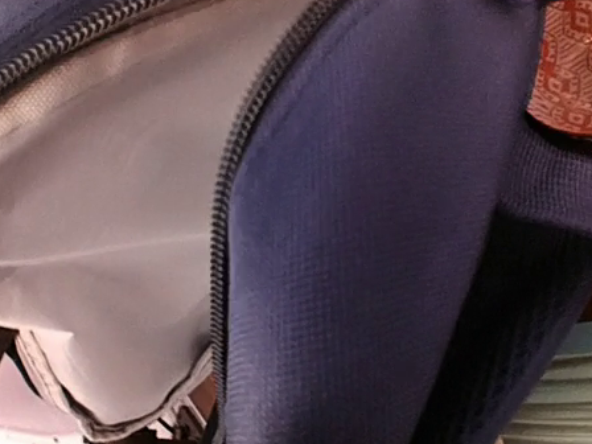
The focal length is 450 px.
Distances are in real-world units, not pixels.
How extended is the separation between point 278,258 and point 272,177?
0.043 ft

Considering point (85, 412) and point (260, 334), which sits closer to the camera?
point (260, 334)

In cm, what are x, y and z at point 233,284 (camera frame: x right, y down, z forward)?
(-1.1, 1.1, 7.6)

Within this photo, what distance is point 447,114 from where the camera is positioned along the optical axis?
76mm

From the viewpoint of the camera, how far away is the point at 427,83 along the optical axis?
75 millimetres

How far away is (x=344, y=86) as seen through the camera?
0.237 feet

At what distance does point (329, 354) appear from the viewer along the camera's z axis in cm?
7.0

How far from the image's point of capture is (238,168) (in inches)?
2.95

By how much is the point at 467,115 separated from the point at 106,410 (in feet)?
0.711

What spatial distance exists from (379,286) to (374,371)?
1.5 centimetres

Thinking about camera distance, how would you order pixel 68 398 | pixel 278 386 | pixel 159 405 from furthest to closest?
pixel 159 405 > pixel 68 398 > pixel 278 386

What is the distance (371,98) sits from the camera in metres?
0.073

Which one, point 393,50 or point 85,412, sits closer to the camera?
point 393,50

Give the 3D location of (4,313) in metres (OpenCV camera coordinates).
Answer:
(-0.117, 0.034, 0.150)

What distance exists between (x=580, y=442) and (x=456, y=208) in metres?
0.214

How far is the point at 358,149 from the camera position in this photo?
2.85 inches

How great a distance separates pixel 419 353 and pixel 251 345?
0.096 ft

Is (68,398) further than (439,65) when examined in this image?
Yes

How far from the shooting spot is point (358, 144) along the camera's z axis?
7.2 cm

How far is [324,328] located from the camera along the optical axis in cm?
7.1

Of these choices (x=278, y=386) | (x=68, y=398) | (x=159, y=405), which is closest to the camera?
(x=278, y=386)

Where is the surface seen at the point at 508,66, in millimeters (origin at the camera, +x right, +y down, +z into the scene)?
(43, -33, 82)
